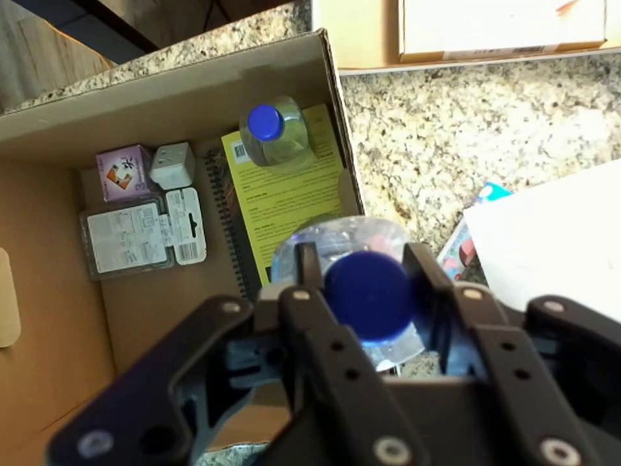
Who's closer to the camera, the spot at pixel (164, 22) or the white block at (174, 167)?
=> the white block at (174, 167)
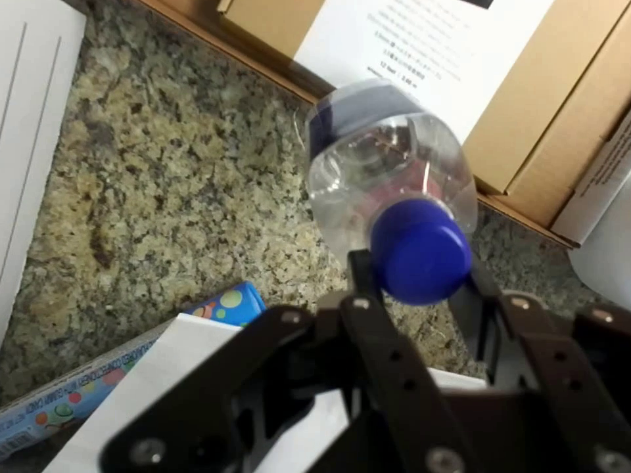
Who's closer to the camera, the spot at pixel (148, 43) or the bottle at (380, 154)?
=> the bottle at (380, 154)
